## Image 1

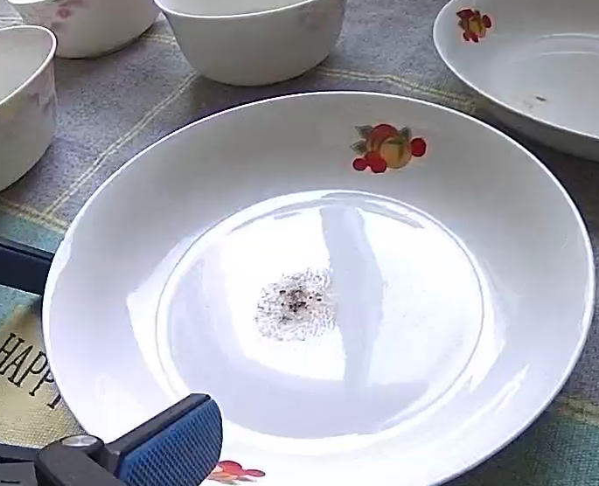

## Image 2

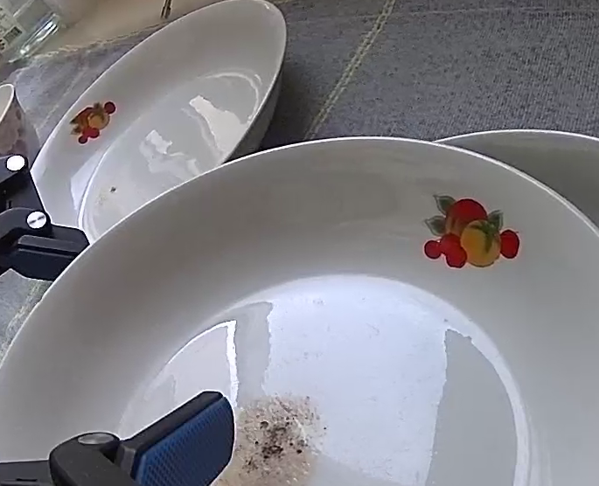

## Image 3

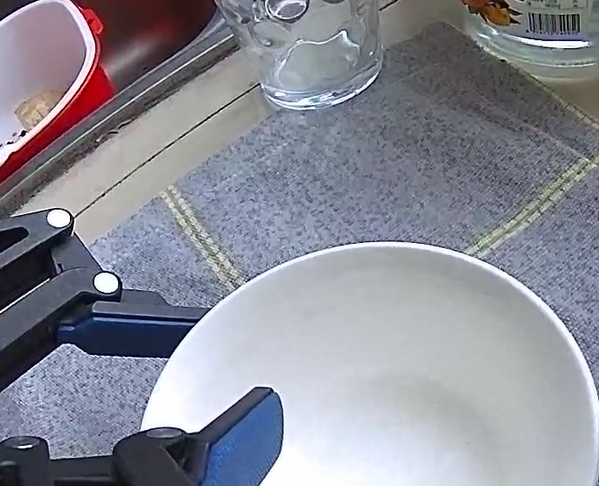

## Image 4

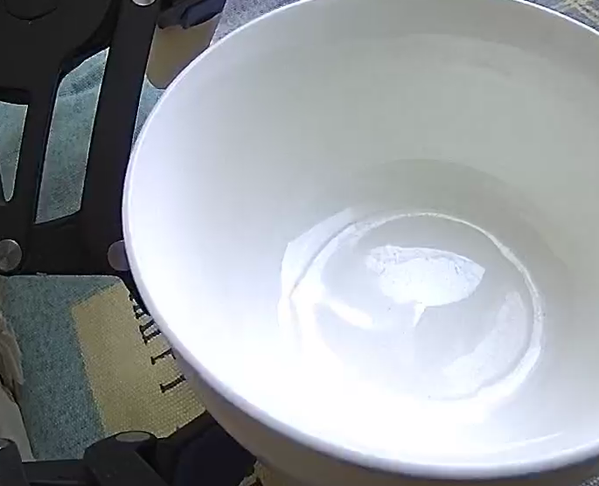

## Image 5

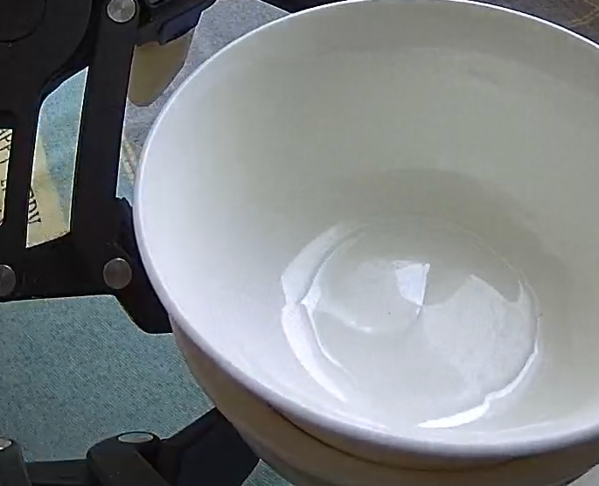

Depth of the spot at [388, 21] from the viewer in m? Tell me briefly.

About 0.136 m.

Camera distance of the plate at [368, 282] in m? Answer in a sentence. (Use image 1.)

The depth is 0.232 m.

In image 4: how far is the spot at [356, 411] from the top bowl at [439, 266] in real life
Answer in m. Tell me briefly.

Just about 0.038 m.

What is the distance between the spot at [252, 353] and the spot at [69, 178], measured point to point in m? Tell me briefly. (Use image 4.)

Close to 0.183 m.

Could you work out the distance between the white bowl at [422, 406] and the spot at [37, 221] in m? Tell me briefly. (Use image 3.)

Roughly 0.122 m in a straight line.

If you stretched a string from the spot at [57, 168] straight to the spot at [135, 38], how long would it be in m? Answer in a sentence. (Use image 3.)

It comes to 0.187 m.

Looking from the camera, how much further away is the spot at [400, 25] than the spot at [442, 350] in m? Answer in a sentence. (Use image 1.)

That's about 0.179 m.

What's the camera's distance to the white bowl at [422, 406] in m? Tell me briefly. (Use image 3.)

Approximately 0.159 m.

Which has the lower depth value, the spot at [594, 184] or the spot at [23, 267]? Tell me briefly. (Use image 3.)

The spot at [23, 267].

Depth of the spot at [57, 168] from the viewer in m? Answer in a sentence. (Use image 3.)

The depth is 0.329 m.

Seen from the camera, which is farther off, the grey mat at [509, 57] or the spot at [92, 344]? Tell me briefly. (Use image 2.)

The grey mat at [509, 57].

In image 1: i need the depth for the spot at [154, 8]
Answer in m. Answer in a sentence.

That's 0.393 m.

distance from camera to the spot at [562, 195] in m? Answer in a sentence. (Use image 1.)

I'd say 0.212 m.

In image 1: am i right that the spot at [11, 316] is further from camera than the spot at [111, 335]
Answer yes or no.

yes

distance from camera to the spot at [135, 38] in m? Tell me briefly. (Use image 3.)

Somewhere near 0.476 m.

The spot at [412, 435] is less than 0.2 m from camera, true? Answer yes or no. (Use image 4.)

yes

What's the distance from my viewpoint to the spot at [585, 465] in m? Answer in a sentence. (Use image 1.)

It's roughly 0.175 m from the lens.

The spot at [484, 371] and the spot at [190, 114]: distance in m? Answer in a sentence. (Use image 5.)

My estimate is 0.076 m.

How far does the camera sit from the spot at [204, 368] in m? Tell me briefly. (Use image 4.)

0.084 m or so.

